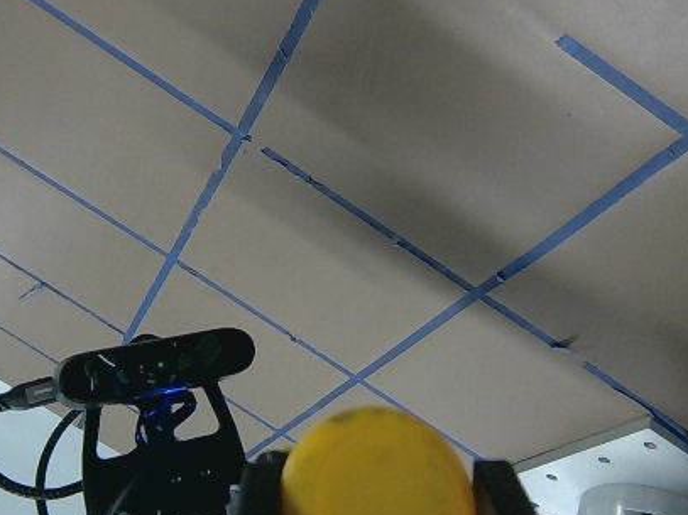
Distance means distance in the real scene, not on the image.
Query: Report the point-to-point distance between the spot at pixel (207,73) and the spot at pixel (322,48).
Result: approx 11.0cm
Query: Not the pixel distance, the real one: how far is the spot at pixel (553,0) from the spot at pixel (543,222)?
Result: My estimate is 18.3cm.
Query: Which is closest to the camera between the spot at pixel (134,154) and the spot at pixel (207,73)?
Result: The spot at pixel (207,73).
Query: Estimate how far from the lens the spot at pixel (322,48) is.
Result: About 53.8cm from the camera.
Query: Checking: how far is the spot at pixel (536,201) from the spot at pixel (134,154)?
Result: It's about 36.9cm.
Query: What's the camera depth reading for the spot at pixel (536,201)?
Result: 57.1cm.
